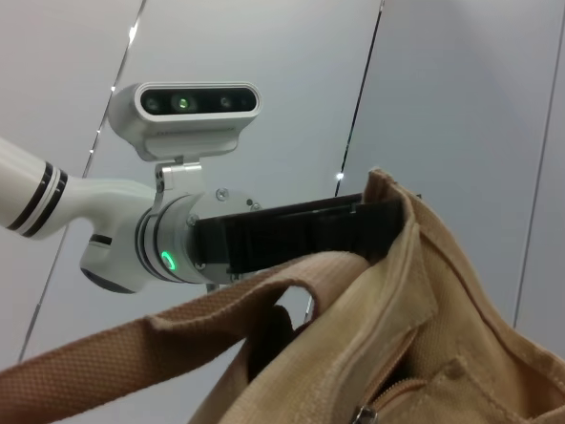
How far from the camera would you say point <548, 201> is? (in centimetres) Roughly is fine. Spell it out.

sixty-five centimetres

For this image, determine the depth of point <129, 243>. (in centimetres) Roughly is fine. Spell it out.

forty-one centimetres

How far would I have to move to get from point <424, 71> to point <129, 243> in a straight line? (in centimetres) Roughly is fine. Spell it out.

sixty-seven centimetres

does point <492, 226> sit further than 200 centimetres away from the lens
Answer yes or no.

no

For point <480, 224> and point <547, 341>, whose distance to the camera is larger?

point <480, 224>

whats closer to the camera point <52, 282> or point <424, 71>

point <52, 282>

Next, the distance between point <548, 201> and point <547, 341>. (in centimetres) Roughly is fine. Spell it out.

sixteen centimetres

